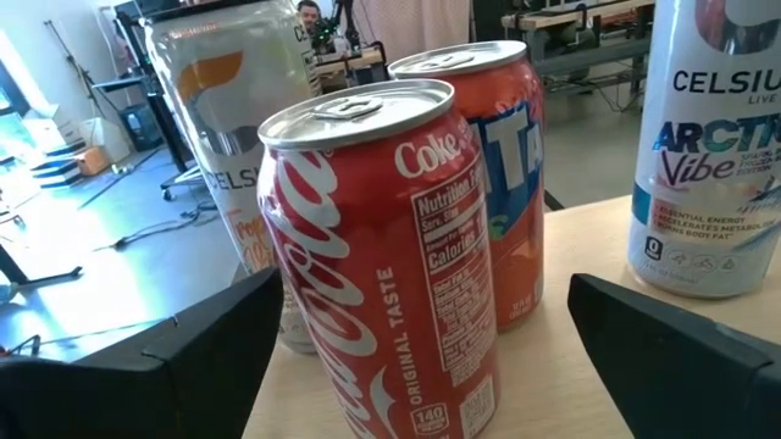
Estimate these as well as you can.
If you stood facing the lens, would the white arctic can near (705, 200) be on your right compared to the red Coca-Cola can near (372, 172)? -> no
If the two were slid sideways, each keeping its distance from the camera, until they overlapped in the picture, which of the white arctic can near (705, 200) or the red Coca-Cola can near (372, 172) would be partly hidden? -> the white arctic can
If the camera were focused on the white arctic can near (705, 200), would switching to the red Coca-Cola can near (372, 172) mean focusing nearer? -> yes
